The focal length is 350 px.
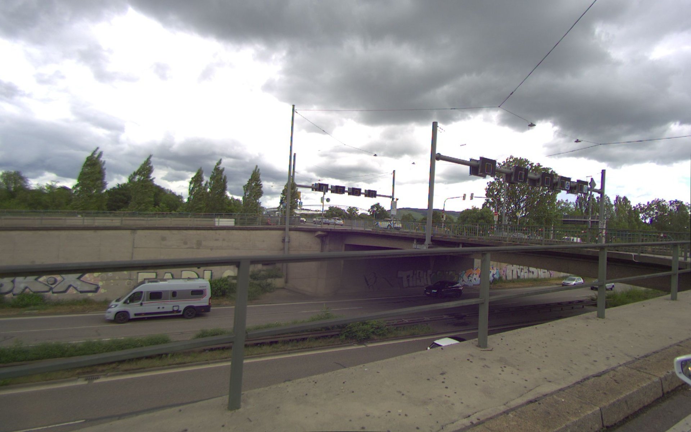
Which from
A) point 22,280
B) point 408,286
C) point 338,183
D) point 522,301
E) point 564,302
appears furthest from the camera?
point 338,183

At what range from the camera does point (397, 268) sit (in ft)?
139

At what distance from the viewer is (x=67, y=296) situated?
2668 centimetres

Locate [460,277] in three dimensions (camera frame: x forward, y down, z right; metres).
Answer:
(48.62, 7.78, 15.46)

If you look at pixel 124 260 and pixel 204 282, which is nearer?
pixel 204 282

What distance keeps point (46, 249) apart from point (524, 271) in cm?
6072

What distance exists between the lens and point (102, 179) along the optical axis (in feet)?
135

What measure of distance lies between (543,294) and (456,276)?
1045 centimetres

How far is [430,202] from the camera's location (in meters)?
25.1

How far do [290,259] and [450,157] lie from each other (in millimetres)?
18468

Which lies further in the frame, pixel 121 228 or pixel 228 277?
pixel 228 277

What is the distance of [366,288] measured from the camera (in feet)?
132

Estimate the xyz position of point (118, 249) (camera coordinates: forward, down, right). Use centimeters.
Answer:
(2838, 237, -1841)

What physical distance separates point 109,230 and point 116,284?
13.7ft

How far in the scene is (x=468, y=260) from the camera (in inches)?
1945

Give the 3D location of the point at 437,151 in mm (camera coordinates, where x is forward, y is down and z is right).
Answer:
(25417, -4626, 6389)

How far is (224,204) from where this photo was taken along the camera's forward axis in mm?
48146

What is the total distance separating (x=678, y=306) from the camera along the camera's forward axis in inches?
215

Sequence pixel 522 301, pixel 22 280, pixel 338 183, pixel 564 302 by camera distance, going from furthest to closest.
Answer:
pixel 338 183 > pixel 522 301 > pixel 564 302 > pixel 22 280

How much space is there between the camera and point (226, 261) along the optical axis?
32.6 metres

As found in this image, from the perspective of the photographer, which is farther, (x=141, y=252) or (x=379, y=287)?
(x=379, y=287)

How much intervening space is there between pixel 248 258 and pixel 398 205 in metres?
35.7

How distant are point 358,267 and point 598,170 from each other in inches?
1094
